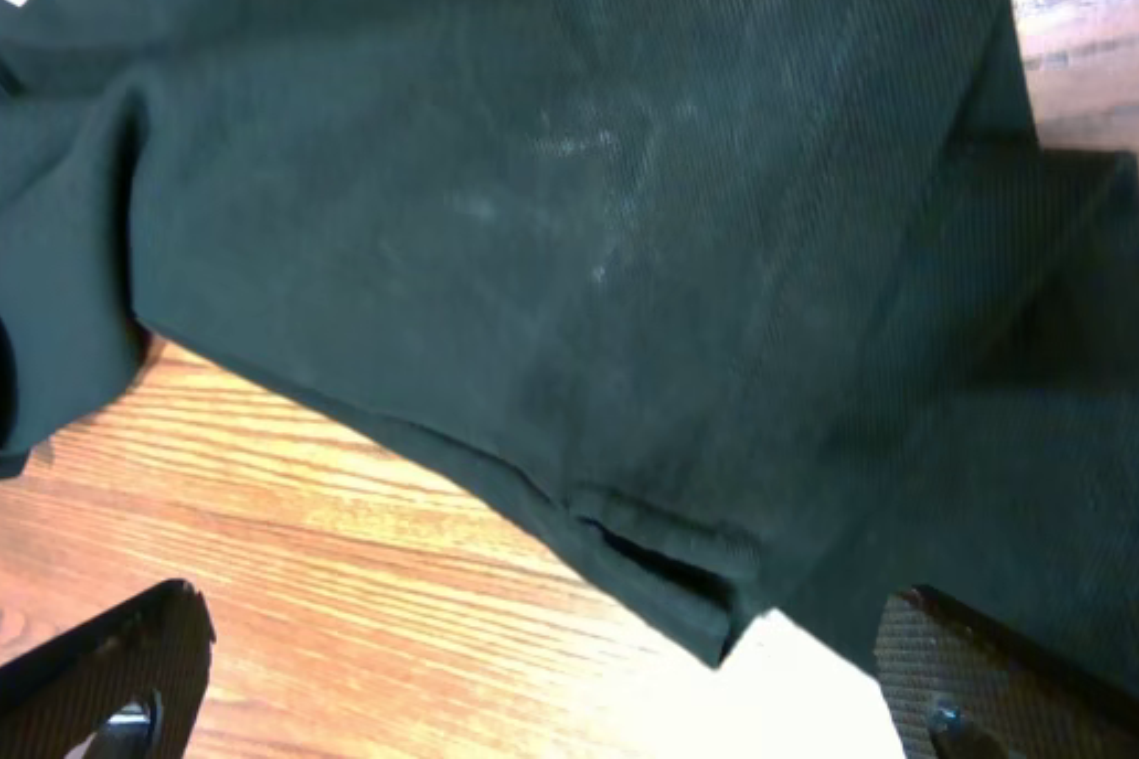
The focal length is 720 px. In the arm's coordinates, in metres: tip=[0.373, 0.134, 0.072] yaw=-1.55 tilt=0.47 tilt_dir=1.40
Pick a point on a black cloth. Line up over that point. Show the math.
Black cloth: pixel (685, 193)
Where the gripper would land: (686, 432)
Offset right in the image ≈ -0.003 m
Offset up in the image ≈ 0.049 m
Image right, in the arm's axes = (cos(yaw), sin(yaw)) = (cos(-1.55), sin(-1.55)) = (0.021, -1.000)
Image up, in the arm's axes = (-sin(yaw), cos(yaw)) = (1.000, 0.021)
Move = offset right * image right + offset up * image up = -0.003 * (0.021, -1.000) + 0.049 * (1.000, 0.021) = (0.049, 0.004) m
New position = tip + move = (0.373, 0.134) + (0.049, 0.004) = (0.422, 0.138) m
Length of the move = sqrt(0.049^2 + 0.004^2) = 0.049 m
Lined up before the move (within 0.02 m)? 0.049 >= 0.02, so no
